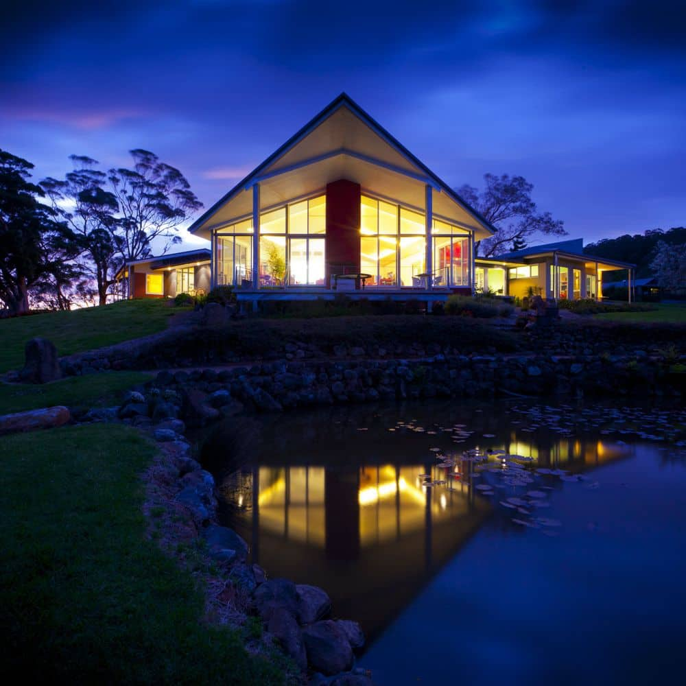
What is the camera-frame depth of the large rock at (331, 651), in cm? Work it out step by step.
Edge pixels: (328, 620), (328, 675)
Real size across the view: about 31.2 cm
Size in the image = 675 - 620 = 55 px
Focal length: about 490 px
Depth = focal length * real size / size in the image = 490 * 31.2 / 55 = 278.0 cm
